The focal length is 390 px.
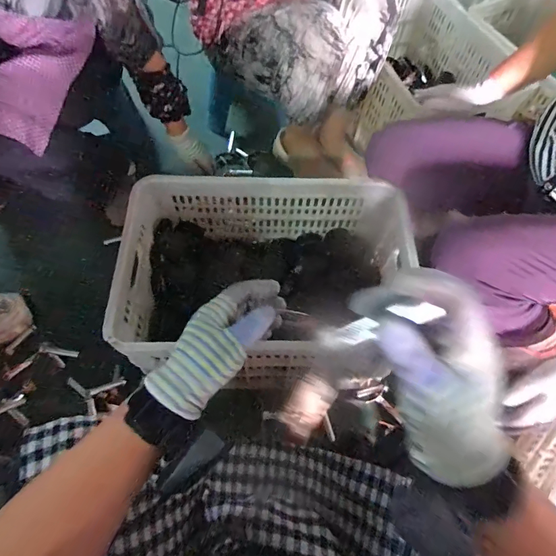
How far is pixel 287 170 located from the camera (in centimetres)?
121.4

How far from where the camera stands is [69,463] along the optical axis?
1.103ft

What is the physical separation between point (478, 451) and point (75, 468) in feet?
1.040

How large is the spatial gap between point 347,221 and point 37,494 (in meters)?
0.747

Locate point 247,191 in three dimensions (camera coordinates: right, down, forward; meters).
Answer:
(-0.062, -0.178, 0.815)

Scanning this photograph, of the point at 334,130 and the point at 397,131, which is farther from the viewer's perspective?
the point at 334,130

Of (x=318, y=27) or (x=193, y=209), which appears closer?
(x=318, y=27)

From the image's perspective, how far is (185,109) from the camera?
96.5 cm

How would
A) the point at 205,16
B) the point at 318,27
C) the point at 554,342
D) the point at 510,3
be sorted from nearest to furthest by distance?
the point at 318,27
the point at 554,342
the point at 205,16
the point at 510,3

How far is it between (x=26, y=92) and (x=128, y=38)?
0.731 ft

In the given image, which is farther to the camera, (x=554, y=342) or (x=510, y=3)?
(x=510, y=3)

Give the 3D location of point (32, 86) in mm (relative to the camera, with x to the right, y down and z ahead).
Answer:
(-476, -373, 766)

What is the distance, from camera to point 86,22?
793 millimetres

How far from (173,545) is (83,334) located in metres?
0.677

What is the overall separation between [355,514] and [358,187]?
22.90 inches

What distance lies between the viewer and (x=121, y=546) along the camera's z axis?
0.362 metres

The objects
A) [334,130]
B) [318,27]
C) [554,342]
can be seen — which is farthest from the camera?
[334,130]

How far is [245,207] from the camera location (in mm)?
841

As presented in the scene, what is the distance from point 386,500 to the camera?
410 millimetres

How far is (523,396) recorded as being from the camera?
2.022 feet

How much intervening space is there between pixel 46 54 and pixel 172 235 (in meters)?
0.423

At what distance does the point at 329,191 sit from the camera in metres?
0.801

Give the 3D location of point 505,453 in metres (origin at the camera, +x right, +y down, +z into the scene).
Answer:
(0.147, 0.113, 0.254)
